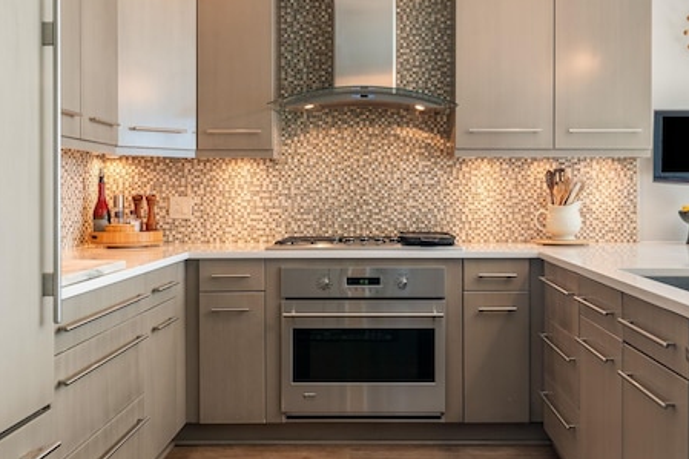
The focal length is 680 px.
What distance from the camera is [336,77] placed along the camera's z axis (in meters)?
3.38

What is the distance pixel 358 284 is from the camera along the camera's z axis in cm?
313

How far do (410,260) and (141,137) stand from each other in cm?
138

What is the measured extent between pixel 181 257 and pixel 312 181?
884 millimetres

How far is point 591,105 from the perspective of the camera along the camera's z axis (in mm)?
3305

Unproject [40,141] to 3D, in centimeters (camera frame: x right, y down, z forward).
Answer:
(-66, -19, 151)

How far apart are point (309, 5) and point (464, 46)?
2.92ft

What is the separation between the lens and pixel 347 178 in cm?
366

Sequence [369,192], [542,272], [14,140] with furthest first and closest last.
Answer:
[369,192]
[542,272]
[14,140]

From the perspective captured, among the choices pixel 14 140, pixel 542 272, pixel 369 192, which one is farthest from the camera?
pixel 369 192

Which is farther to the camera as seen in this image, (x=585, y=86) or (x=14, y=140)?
(x=585, y=86)

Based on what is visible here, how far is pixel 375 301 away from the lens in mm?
3130

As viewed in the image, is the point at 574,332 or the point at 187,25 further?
the point at 187,25

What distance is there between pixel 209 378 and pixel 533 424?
152cm

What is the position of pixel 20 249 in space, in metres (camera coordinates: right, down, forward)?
(-0.67, 0.04, 1.45)

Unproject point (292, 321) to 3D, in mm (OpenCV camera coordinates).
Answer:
(-236, 420, 3154)

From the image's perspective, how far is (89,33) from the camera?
2861mm

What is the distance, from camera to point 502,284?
3.13 m

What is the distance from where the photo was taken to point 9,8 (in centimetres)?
137

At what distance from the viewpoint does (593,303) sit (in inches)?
91.8

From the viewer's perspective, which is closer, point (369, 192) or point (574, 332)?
point (574, 332)

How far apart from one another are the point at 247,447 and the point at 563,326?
155cm

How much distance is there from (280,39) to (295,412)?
190 centimetres
